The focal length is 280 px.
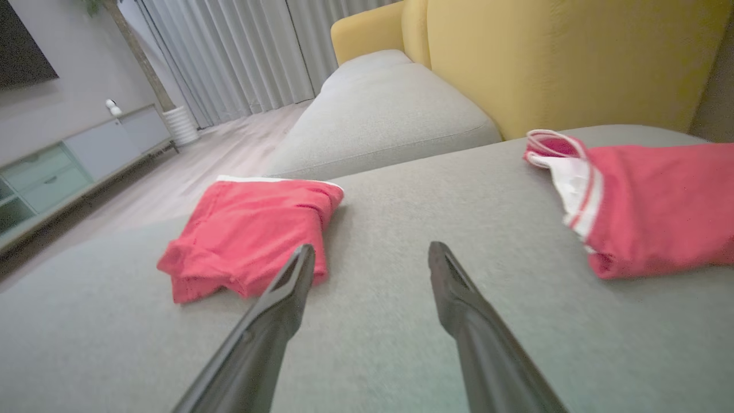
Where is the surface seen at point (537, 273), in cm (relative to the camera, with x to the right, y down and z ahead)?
(11.9, 3.0, 19.6)

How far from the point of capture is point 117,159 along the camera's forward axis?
214.6 centimetres

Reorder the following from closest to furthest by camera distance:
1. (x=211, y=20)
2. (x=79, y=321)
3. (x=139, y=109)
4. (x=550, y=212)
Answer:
(x=550, y=212)
(x=79, y=321)
(x=139, y=109)
(x=211, y=20)

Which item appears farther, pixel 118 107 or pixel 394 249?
pixel 118 107

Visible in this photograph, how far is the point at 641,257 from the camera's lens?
0.166 metres

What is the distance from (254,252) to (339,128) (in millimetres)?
529

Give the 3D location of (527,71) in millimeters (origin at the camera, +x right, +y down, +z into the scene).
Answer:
(284, -280, 491)

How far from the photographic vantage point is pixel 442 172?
0.347 metres

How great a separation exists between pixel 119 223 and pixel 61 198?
22.03 inches

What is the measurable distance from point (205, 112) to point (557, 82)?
4194 millimetres

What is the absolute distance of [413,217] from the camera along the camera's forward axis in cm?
27.8

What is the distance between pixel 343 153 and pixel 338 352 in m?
0.496

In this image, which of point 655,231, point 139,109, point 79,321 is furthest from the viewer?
point 139,109

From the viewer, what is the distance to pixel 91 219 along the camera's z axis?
180.6cm

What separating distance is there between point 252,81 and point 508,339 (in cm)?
411.5

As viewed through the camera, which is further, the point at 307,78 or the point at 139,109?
the point at 307,78

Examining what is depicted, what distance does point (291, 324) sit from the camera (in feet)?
0.277

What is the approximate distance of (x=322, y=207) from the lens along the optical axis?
265mm

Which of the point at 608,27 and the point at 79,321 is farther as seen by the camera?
the point at 608,27

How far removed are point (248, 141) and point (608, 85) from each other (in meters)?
2.529

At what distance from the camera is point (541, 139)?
0.285 metres

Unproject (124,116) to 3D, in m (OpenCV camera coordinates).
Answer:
(-1.984, -0.931, 2.239)

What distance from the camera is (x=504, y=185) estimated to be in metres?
0.292
